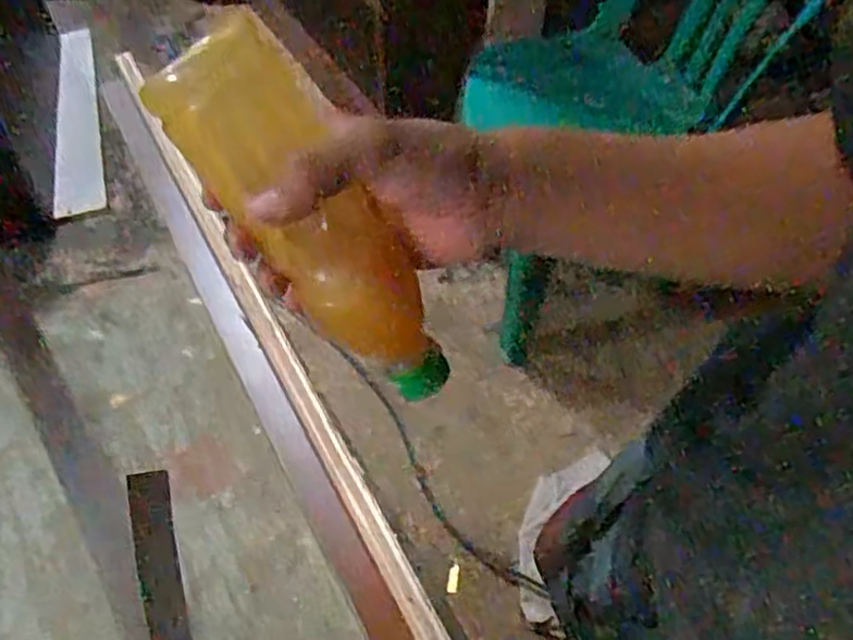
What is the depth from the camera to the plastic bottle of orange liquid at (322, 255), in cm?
35.5
